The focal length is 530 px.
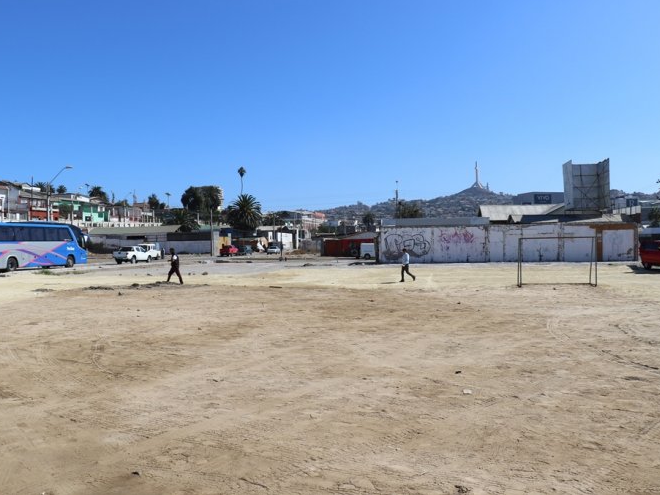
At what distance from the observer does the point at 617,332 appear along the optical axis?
10.4 meters

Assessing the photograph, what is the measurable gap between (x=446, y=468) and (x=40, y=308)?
13844 mm

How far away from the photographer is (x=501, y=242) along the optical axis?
42.7 metres

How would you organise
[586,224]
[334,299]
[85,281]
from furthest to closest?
[586,224], [85,281], [334,299]

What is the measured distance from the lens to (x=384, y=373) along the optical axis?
7.38 m

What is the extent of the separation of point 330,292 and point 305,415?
14207mm

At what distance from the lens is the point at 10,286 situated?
22.8 m

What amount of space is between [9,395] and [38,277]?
2508 cm

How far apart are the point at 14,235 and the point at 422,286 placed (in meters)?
26.2

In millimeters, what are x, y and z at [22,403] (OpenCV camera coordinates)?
(-3494, 1774, 6052)

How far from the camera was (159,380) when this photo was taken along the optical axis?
7.07 meters

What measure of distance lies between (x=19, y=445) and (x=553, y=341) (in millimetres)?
8268

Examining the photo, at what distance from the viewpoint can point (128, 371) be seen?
757 centimetres

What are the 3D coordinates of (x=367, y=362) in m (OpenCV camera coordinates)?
(0.57, 1.74, 8.07)

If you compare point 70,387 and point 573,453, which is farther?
point 70,387

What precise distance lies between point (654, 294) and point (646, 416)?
13.7 m

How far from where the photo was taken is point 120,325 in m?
11.6

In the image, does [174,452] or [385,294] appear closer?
[174,452]

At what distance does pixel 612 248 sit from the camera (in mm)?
41875

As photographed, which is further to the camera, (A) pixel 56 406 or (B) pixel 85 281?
(B) pixel 85 281

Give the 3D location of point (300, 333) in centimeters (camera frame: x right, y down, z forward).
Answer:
(-59, 172, 1067)

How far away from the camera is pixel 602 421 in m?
5.32

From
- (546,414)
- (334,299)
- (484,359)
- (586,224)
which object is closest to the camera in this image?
(546,414)
